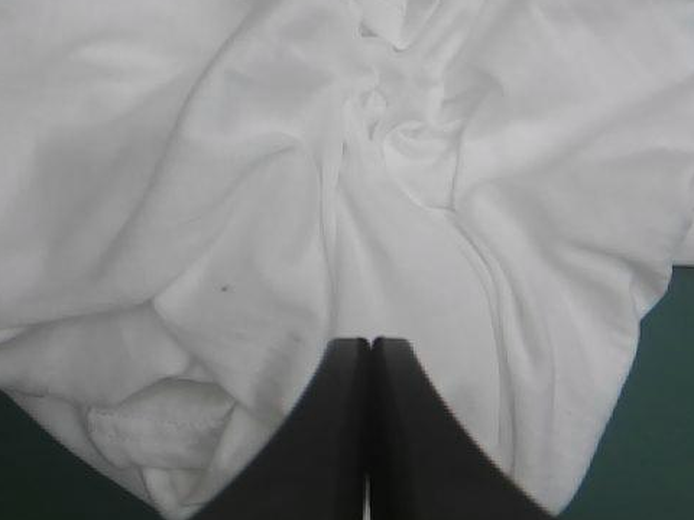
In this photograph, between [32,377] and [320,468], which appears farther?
[32,377]

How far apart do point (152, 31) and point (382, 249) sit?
0.10 metres

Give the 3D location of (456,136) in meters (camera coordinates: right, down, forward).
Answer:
(0.038, -0.043, 0.245)

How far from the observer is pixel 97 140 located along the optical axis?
0.734 feet

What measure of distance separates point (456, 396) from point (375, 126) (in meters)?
0.09

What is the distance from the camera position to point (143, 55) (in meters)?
0.23

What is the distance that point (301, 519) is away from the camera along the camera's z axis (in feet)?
0.23

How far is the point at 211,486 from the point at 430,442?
0.13 meters

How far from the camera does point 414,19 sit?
0.25 meters

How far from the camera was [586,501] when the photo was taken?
24.7 cm

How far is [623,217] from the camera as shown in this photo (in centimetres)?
23.0

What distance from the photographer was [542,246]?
23.3cm

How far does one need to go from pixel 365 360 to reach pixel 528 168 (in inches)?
5.97

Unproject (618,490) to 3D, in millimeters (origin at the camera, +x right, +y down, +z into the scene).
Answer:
(91, 77, 247)

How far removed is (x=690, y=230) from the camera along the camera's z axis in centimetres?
24.1

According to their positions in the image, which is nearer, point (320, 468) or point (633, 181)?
point (320, 468)

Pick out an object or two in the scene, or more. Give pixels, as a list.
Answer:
- T-shirt (336,150)
